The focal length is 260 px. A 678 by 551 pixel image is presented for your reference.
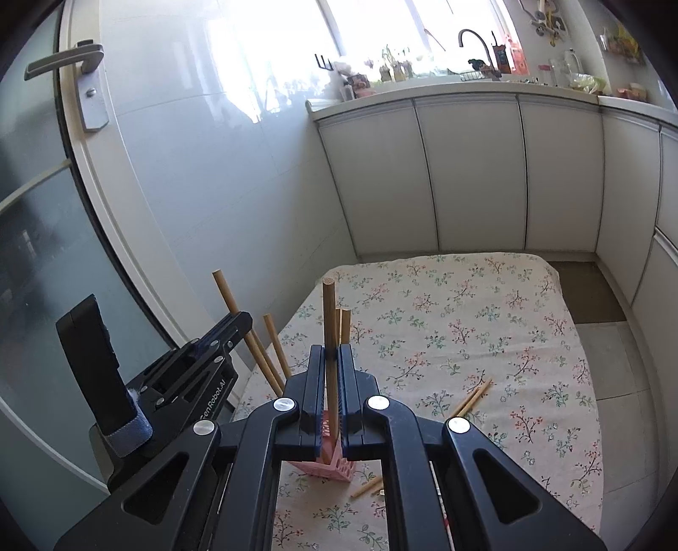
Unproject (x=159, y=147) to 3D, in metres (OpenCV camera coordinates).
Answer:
(-0.347, -0.280, 0.384)

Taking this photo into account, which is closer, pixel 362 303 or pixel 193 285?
pixel 193 285

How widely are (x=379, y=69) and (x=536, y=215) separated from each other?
1.14 metres

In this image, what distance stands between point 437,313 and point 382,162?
69.6 centimetres

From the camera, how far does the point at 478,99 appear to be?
24.42 inches

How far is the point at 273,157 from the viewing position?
27.78 inches

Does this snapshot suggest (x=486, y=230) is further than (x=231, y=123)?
Yes

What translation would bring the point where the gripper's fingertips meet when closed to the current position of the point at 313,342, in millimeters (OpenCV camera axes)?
(-36, 77, 393)

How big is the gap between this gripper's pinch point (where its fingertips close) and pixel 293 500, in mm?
297

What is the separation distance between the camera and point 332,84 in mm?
1049

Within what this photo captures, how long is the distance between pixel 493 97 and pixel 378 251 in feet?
2.79

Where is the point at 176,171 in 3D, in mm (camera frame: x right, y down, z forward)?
(-320, -239, 433)

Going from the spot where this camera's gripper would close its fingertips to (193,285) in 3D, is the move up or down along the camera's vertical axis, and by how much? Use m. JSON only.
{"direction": "up", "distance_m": 0.039}

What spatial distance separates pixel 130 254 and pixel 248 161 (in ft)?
1.52

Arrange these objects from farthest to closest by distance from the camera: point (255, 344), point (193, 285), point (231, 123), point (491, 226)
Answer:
point (491, 226)
point (231, 123)
point (193, 285)
point (255, 344)

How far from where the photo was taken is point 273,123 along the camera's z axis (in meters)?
0.69

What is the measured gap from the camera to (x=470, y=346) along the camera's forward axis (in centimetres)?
39.6

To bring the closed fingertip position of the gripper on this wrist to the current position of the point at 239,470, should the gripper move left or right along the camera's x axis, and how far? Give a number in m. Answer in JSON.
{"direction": "left", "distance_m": 0.022}

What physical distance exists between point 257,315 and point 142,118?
560 millimetres

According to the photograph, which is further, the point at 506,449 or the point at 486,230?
the point at 486,230

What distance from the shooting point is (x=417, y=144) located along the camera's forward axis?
2.696ft

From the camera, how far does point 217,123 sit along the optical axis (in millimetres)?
507

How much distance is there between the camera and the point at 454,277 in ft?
1.77

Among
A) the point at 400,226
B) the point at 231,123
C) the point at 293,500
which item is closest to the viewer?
the point at 293,500

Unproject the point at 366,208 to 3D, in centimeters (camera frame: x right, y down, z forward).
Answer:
(15.4, -33.4, 108.1)

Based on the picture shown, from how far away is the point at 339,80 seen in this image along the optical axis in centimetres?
111.1

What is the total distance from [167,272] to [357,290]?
42.1 centimetres
